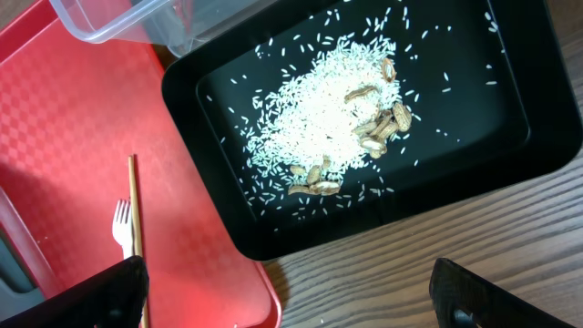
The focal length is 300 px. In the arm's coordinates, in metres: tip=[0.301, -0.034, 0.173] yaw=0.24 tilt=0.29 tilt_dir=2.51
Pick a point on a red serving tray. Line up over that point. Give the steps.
Red serving tray: at (86, 117)
Spot straight below the gripper: (327, 161)
Offset right in the picture ≈ -0.258 m
Offset up in the picture ≈ 0.036 m
Picture right, in the arm's axes = (cos(yaw), sin(yaw)) = (cos(0.24), sin(0.24)) = (0.971, 0.238)
Picture up, in the arm's axes = (-sin(yaw), cos(yaw)) = (-0.238, 0.971)
Move = offset right × picture right + offset up × picture up = -0.258 × (0.971, 0.238) + 0.036 × (-0.238, 0.971) = (-0.259, -0.026) m
New position = tip + move = (0.301, -0.034) + (-0.259, -0.026) = (0.042, -0.060) m
Length of the move = √((-0.259)² + (-0.026)²) = 0.260 m
Lined up already (within 0.02 m)? 0.260 ≥ 0.02, so no
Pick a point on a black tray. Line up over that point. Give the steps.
Black tray: at (508, 121)
Spot straight below the gripper: (327, 161)
Offset right in the picture ≈ 0.142 m
Offset up in the picture ≈ 0.038 m
Picture right, in the arm's axes = (cos(yaw), sin(yaw)) = (cos(0.24), sin(0.24)) = (0.971, 0.238)
Picture up, in the arm's axes = (-sin(yaw), cos(yaw)) = (-0.238, 0.971)
Move = offset right × picture right + offset up × picture up = 0.142 × (0.971, 0.238) + 0.038 × (-0.238, 0.971) = (0.129, 0.071) m
New position = tip + move = (0.301, -0.034) + (0.129, 0.071) = (0.430, 0.037) m
Length of the move = √(0.129² + 0.071²) = 0.147 m
Lined up already (within 0.02 m)? 0.147 ≥ 0.02, so no
